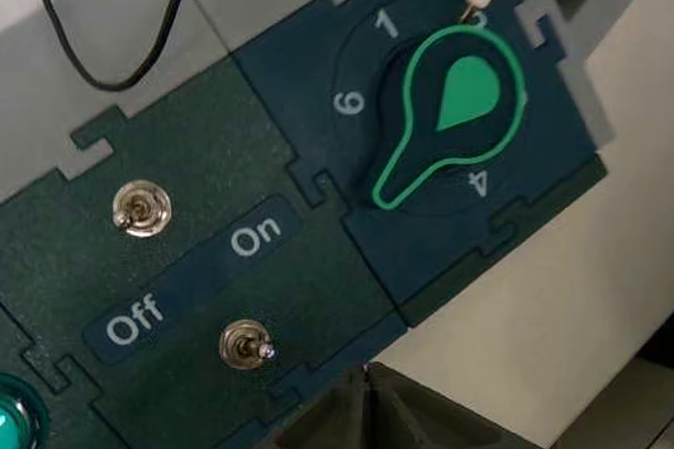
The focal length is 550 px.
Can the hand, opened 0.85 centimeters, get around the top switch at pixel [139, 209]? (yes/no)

No

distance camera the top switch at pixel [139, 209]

18.5 centimeters

